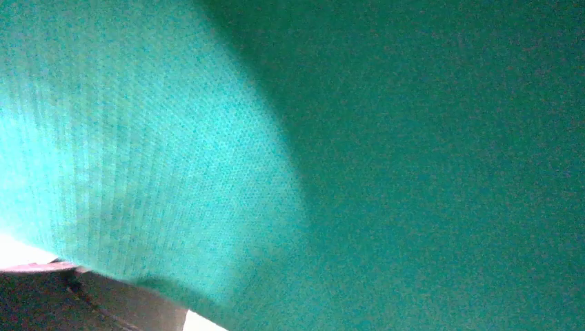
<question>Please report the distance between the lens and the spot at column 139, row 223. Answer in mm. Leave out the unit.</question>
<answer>65</answer>
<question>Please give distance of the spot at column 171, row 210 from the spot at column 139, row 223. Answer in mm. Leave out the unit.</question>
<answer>7</answer>
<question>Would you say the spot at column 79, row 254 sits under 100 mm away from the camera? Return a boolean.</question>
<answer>true</answer>
